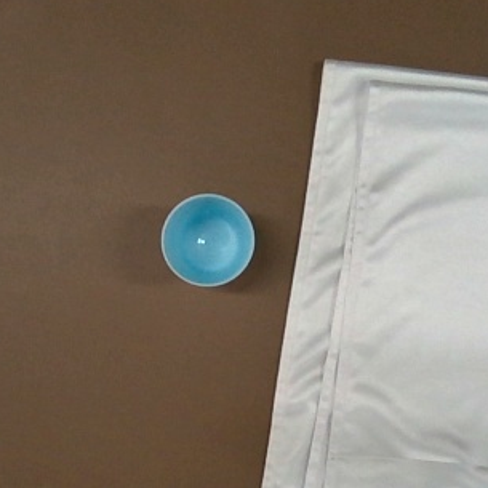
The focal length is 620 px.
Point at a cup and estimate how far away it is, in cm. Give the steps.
Position in the image: (208, 240)
Edges: (160, 240), (255, 240)
Apparent size = 255 - 160 = 95 px
Actual size: about 8.5 cm
Distance = focal length * actual size / apparent size = 620 * 8.5 / 95 = 55.5 cm
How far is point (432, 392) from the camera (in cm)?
60.2
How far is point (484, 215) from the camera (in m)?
0.589
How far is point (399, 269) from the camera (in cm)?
59.4
